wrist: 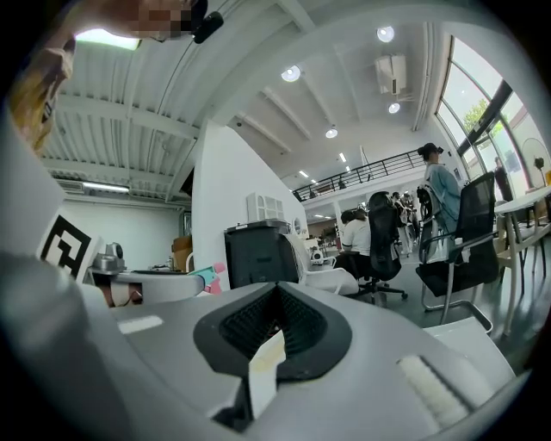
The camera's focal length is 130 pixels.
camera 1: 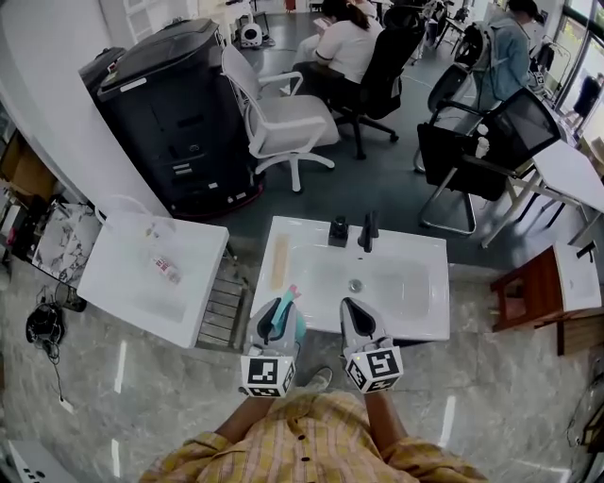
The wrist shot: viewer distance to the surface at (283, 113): 4.33 m
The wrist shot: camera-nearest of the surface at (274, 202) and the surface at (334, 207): The surface at (274, 202)
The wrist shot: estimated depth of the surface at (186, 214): 2.40 m
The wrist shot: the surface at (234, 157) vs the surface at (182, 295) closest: The surface at (182, 295)
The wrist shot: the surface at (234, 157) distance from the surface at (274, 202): 1.36 m
